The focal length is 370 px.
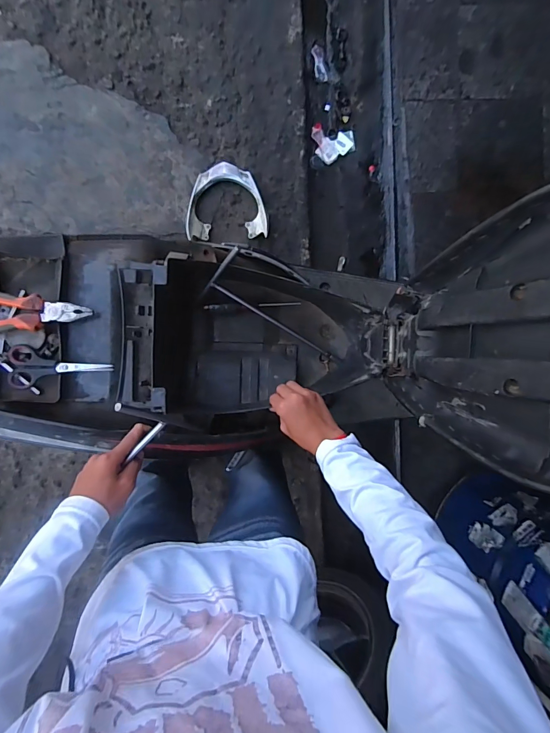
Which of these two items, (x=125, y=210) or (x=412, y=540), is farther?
(x=125, y=210)

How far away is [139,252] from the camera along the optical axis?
58.4cm

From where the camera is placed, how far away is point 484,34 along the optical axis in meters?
1.203

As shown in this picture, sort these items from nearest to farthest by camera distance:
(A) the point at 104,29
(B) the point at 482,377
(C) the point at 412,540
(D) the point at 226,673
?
(D) the point at 226,673 → (C) the point at 412,540 → (B) the point at 482,377 → (A) the point at 104,29

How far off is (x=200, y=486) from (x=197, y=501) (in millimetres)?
52

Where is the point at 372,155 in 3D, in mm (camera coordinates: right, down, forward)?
(332, -716, 1258)

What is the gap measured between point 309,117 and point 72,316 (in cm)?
113.1

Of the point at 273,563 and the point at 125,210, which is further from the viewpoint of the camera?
the point at 125,210

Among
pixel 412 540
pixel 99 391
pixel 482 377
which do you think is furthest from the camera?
pixel 99 391

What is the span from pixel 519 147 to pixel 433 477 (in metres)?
1.147

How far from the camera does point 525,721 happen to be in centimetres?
23.0

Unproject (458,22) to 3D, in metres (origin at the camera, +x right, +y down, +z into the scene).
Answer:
(0.595, -1.113, 1.200)

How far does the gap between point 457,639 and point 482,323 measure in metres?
0.339

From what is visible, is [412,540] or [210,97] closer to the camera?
[412,540]

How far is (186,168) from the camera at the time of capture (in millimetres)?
1221

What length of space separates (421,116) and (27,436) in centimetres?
142.7

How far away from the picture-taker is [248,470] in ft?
2.658

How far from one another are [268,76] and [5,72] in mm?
818

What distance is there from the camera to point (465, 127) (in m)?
1.244

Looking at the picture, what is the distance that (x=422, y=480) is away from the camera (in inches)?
50.18

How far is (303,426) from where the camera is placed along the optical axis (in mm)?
535

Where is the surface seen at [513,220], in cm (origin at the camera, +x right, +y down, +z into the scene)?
(26.3, -16.1, 40.9)

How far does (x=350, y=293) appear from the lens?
39.14 inches
